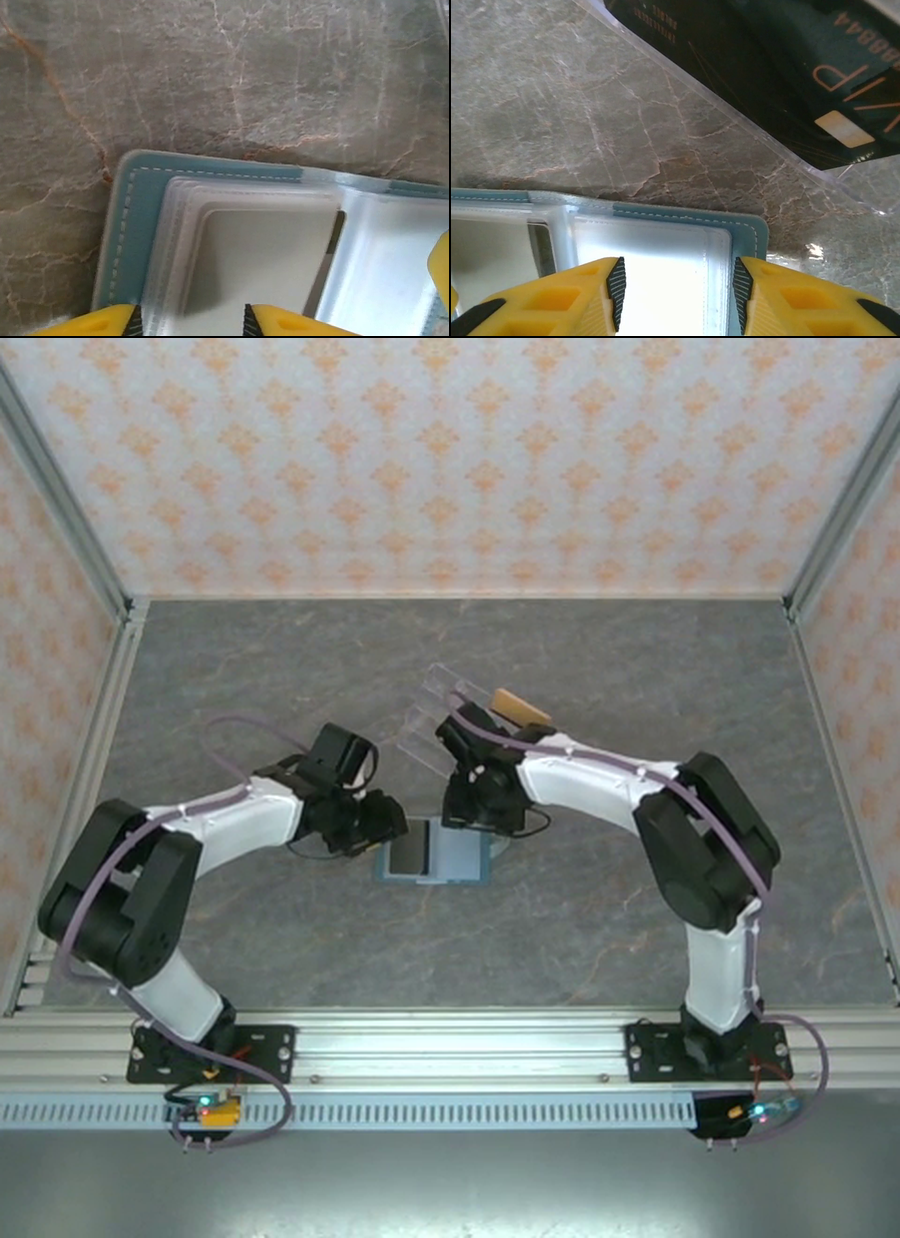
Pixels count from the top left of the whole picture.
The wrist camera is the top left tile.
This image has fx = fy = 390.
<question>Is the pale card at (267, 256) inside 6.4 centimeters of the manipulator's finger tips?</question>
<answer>yes</answer>
